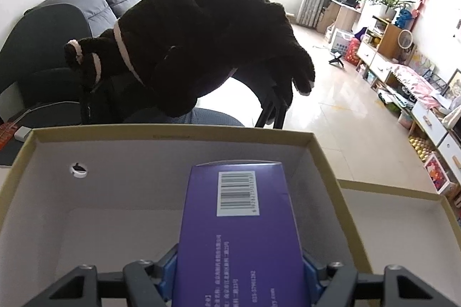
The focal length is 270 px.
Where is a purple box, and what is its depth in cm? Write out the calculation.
Position in the image: (239, 239)
Edge pixels: (177, 244), (299, 243)
Apparent size = √((299 - 177)² + (244 - 243)²) = 122 px
Actual size ≈ 5.6 cm
Distance = focal length · actual size / apparent size = 270 · 5.6 / 122 = 12.4 cm
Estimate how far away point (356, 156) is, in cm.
168.0
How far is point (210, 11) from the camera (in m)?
0.596
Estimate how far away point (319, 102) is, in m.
2.079
